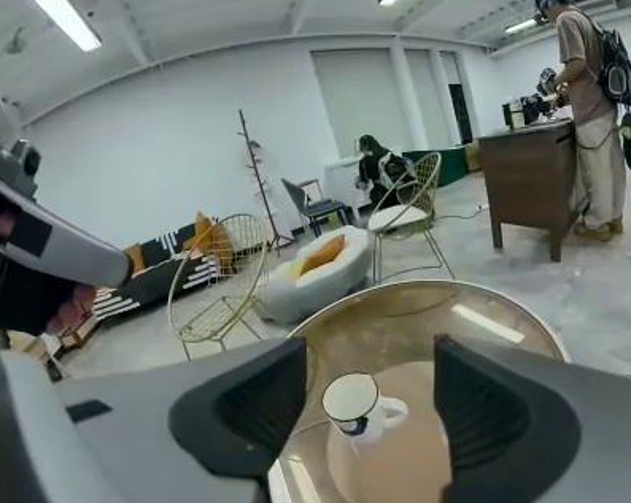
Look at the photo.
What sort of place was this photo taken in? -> A large white-walled indoor room
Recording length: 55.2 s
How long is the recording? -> The recording is 55.2 seconds long.
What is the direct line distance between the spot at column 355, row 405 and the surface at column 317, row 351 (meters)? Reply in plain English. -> The straight-line distance between the spot at column 355, row 405 and the surface at column 317, row 351 is 0.36 m.
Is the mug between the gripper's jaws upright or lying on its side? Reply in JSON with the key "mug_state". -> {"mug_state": "upright"}
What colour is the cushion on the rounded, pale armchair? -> Orange
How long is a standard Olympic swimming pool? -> A standard Olympic swimming pool is 50 metres long.
